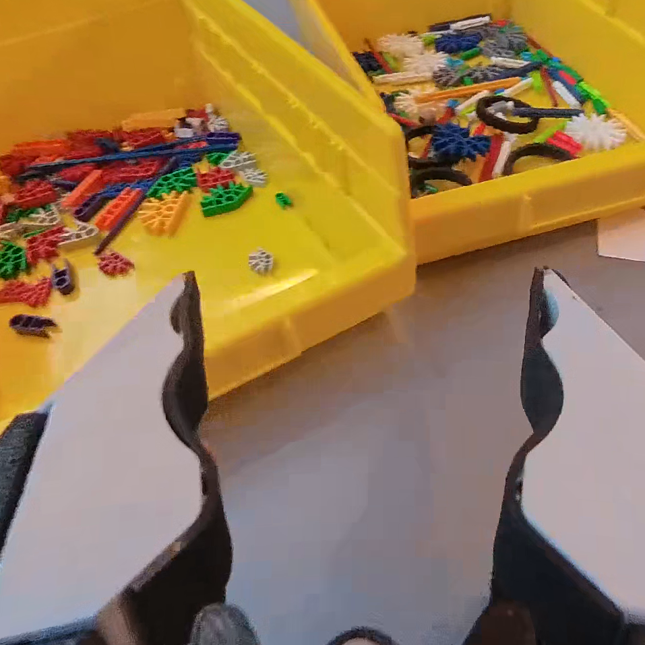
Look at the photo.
Question: Depth of the spot at (56, 360) from the viewer? Report lengths in inches.
Answer: 11.5

Question: What's the camera depth reading for the spot at (60, 78)? Report lengths in inches.
Answer: 15.5

Question: Checking: how far is the spot at (486, 532) from the spot at (60, 78)? Report lengths in inches.
Answer: 15.4

Question: The spot at (34, 286) vs the spot at (410, 614): how much deeper into the scene is the first? Report lengths in inches.
Answer: 5.2

Question: I need to know: is the spot at (386, 384) nearer the camera than the spot at (486, 532) is?
Answer: no

